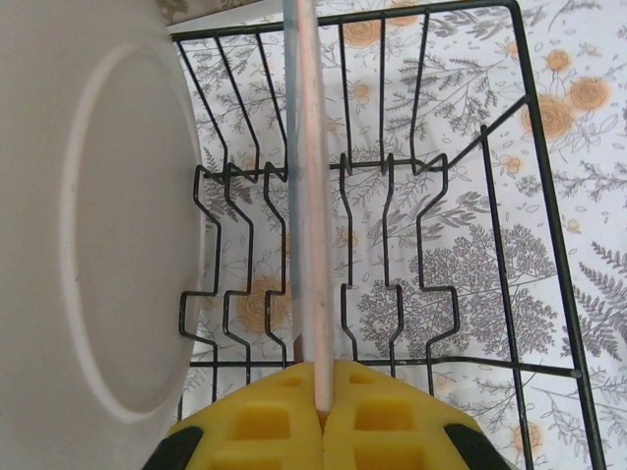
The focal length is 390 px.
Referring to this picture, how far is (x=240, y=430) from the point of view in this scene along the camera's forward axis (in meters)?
0.068

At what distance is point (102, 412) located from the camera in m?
0.134

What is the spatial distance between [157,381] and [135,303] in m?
0.048

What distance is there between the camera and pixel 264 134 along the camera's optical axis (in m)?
0.342

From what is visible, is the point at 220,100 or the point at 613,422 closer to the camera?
the point at 613,422

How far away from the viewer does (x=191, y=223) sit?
245 mm

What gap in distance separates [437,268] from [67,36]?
266 millimetres

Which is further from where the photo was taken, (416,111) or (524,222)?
(416,111)

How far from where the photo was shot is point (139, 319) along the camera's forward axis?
165 millimetres

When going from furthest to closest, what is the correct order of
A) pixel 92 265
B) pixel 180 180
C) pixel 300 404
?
pixel 180 180 → pixel 92 265 → pixel 300 404

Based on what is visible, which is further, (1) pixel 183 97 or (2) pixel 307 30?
(1) pixel 183 97

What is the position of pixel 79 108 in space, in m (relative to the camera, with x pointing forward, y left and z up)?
(0.117, 0.072, 0.039)

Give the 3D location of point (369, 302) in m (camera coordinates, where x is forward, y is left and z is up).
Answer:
(0.300, -0.044, -0.053)

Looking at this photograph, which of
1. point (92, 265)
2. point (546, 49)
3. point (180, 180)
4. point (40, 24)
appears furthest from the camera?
point (546, 49)

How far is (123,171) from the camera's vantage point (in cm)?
14.7

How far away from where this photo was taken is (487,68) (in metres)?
0.333

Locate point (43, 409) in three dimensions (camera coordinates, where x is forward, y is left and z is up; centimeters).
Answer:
(10.7, 7.5, -4.9)

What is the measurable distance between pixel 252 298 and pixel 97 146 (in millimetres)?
201

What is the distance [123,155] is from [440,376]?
25.4 centimetres

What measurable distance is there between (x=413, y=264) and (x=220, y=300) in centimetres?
15.7

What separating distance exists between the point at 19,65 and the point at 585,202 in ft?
1.158

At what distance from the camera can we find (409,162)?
0.319 m

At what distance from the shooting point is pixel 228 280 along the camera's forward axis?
12.42 inches
